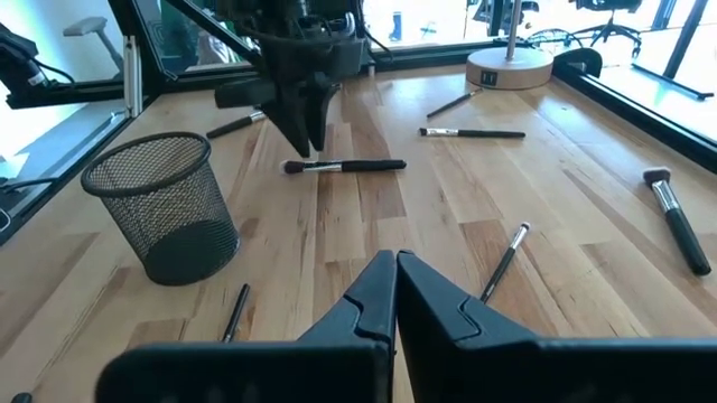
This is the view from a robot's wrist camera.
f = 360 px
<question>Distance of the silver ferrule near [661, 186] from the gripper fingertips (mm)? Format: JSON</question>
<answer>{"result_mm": 356}</answer>
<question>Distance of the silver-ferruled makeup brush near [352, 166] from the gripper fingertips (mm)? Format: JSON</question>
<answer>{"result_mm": 316}</answer>
